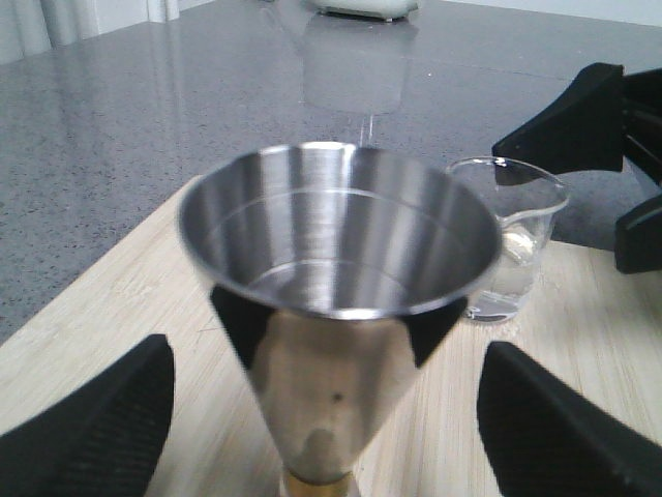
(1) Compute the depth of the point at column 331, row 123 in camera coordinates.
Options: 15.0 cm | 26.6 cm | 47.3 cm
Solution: 47.3 cm
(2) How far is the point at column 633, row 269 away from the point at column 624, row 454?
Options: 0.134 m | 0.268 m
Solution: 0.134 m
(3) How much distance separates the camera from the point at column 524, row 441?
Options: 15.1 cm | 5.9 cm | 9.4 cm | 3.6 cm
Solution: 9.4 cm
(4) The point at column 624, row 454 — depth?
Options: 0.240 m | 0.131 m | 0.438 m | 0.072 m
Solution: 0.072 m
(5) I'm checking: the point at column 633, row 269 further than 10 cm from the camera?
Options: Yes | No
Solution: Yes
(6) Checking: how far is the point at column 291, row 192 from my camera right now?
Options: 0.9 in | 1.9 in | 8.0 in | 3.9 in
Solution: 3.9 in
